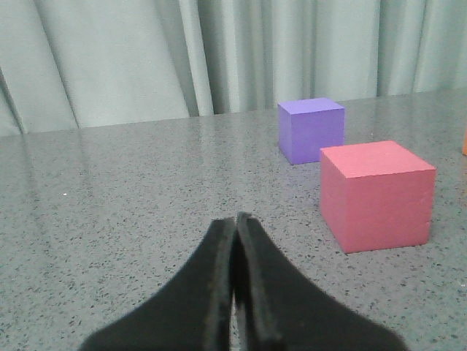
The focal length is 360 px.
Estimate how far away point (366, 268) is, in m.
0.236
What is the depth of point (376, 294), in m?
0.214
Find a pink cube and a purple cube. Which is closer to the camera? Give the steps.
Pink cube: pixel (378, 186), depth ≈ 23.4 cm
Purple cube: pixel (311, 122), depth ≈ 38.9 cm
Compare the depths: 23.4 < 38.9
Closer: pink cube
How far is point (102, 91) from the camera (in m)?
0.623
